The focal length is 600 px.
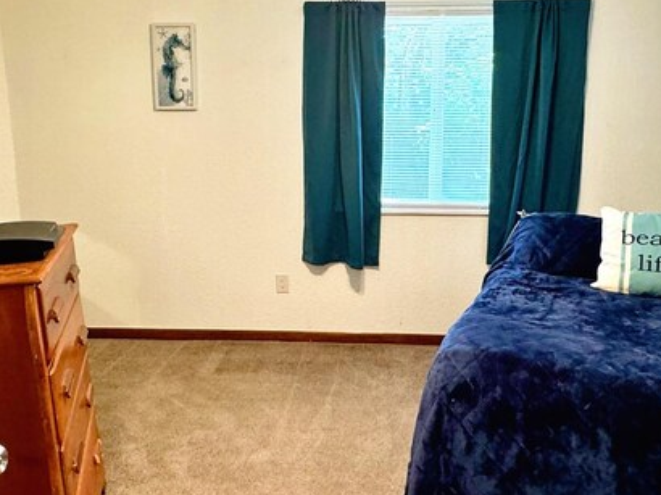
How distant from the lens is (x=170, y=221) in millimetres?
3721

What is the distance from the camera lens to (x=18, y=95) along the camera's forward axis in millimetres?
3670

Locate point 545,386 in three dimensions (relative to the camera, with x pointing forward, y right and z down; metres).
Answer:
(1.76, 0.65, 0.42)

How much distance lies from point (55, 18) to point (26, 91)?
457 millimetres

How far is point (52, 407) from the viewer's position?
5.08ft

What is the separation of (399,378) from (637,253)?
1361 mm

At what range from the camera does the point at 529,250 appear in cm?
282

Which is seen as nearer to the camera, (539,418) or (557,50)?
(539,418)

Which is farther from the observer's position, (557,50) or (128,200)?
(128,200)

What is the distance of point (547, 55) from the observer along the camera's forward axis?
3.12 metres

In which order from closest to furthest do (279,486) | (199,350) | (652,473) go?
(652,473)
(279,486)
(199,350)

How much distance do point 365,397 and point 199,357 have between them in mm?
1085

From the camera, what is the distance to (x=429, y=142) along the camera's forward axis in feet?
11.3

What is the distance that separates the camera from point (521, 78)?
319 centimetres

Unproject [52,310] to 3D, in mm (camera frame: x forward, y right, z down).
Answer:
(1616, -717, 163)

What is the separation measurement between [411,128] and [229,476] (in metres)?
2.10

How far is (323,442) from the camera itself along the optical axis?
2593 millimetres

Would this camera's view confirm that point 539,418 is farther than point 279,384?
No

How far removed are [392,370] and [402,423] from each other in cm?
58

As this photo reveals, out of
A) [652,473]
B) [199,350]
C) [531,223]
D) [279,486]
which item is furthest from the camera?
[199,350]

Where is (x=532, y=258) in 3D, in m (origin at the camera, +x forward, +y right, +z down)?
(2.80, 0.97, 0.05)

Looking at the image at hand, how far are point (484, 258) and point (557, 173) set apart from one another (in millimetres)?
634

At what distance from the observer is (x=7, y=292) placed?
1436 mm
